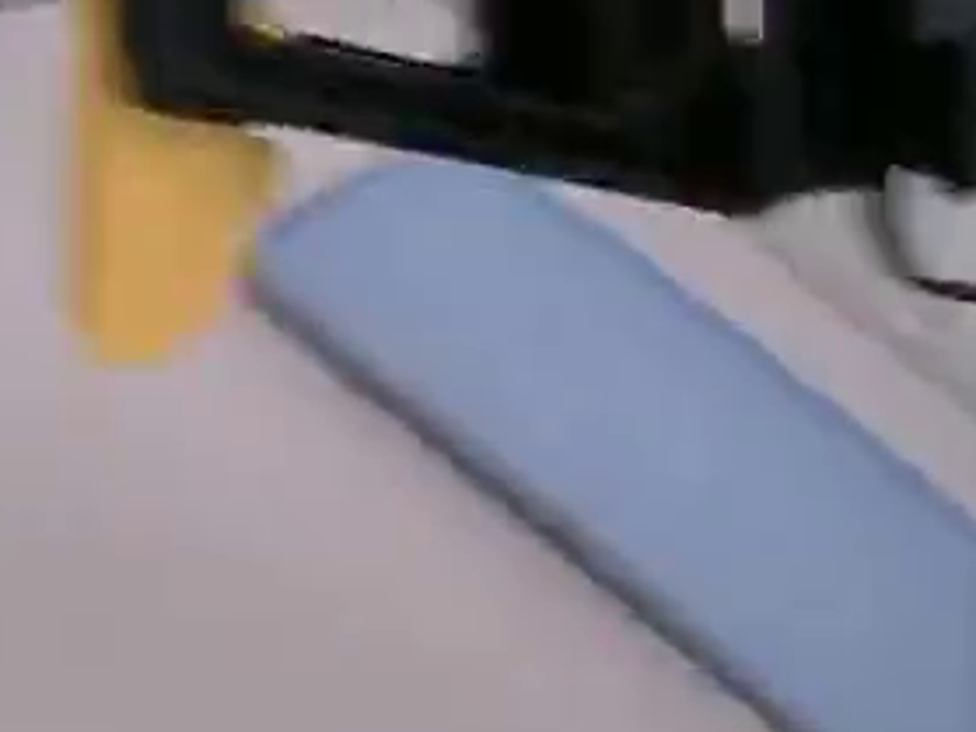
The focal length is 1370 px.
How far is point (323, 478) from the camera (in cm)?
49.8
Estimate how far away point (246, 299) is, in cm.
55.6
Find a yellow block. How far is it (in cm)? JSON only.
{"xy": [169, 190], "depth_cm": 18.3}
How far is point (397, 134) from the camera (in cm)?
16.3
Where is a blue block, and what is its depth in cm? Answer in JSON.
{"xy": [767, 534], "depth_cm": 61.4}
